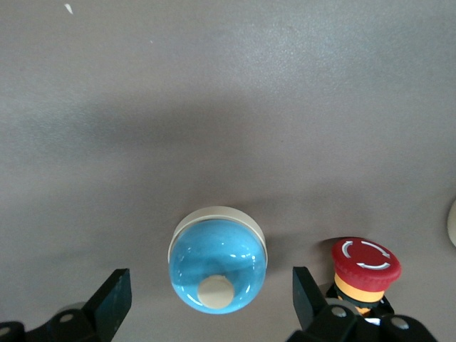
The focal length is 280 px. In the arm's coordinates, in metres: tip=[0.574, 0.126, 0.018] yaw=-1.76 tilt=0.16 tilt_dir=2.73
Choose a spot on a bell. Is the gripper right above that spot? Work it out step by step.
Bell: at (217, 258)
Where the gripper would land: (211, 272)
Offset right in the image ≈ 0.005 m
Offset up in the image ≈ 0.016 m
Image right, in the arm's axes = (cos(yaw), sin(yaw)) = (cos(-1.76), sin(-1.76)) = (-0.188, -0.982)
Image up, in the arm's axes = (-sin(yaw), cos(yaw)) = (0.982, -0.188)
Move = offset right × image right + offset up × image up = 0.005 × (-0.188, -0.982) + 0.016 × (0.982, -0.188) = (0.015, -0.008) m
Target = tip + move = (0.574, 0.126) + (0.015, -0.008) = (0.589, 0.118) m
Distance to move = √(0.015² + (-0.008)²) = 0.017 m
Lined up (within 0.02 m)? 0.017 < 0.02, so yes
